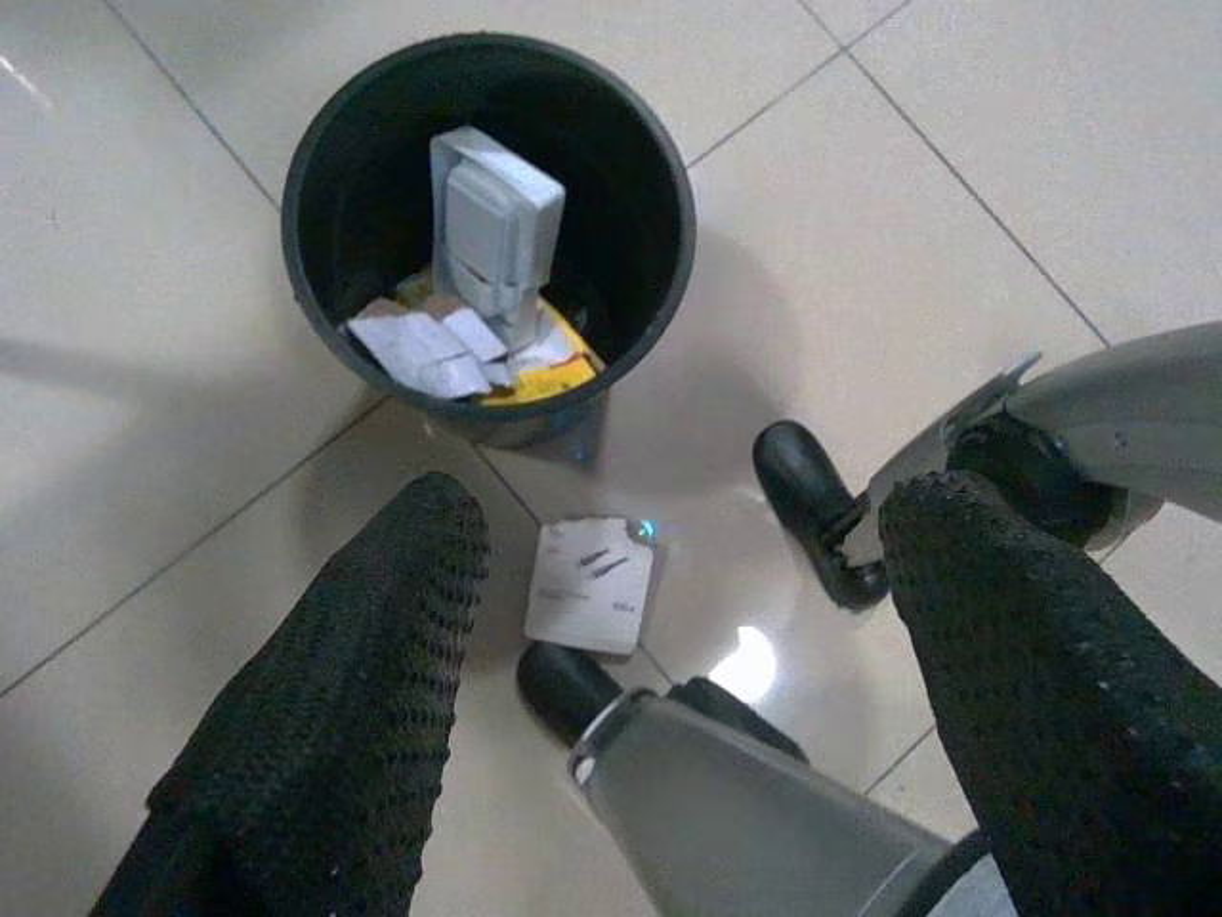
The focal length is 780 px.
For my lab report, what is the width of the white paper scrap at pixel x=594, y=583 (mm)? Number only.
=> 104
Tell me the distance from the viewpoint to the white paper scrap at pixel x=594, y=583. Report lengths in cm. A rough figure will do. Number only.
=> 66
